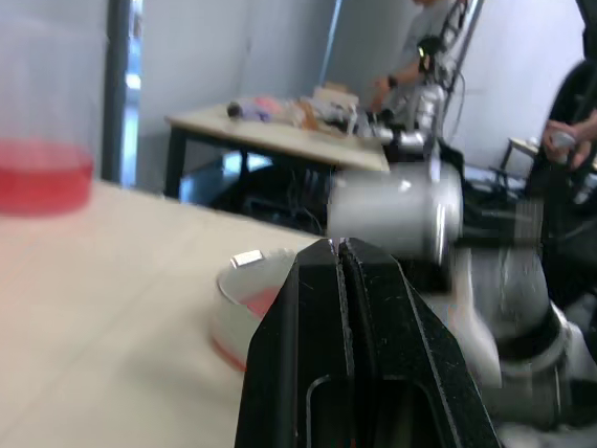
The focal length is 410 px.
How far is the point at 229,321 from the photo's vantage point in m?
0.382

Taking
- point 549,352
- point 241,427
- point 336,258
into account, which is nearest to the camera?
point 241,427

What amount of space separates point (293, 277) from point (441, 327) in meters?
0.026

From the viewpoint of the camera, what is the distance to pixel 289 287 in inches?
2.84

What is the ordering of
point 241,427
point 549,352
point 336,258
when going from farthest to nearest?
1. point 549,352
2. point 336,258
3. point 241,427

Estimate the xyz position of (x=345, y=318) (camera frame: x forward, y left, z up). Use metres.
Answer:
(0.065, -0.007, -0.015)

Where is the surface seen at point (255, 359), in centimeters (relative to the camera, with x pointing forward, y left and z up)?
(6.3, 0.7, -2.1)

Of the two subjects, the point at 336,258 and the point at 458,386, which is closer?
the point at 458,386

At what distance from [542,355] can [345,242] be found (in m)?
0.286

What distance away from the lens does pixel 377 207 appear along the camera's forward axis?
143 millimetres

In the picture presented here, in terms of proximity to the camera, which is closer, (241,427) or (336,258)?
(241,427)

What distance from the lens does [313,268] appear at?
2.94 inches

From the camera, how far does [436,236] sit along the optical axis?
0.144 m

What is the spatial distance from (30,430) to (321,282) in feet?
1.094

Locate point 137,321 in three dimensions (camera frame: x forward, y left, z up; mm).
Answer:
(429, 168, -102)

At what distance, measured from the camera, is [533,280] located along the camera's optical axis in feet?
0.840

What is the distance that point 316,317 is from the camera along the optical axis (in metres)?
0.065

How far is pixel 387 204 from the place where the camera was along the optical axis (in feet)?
0.469

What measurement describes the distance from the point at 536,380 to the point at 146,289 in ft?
1.312

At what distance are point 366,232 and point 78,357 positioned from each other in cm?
33.9

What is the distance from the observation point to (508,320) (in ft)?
0.895

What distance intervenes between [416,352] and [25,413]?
0.357m
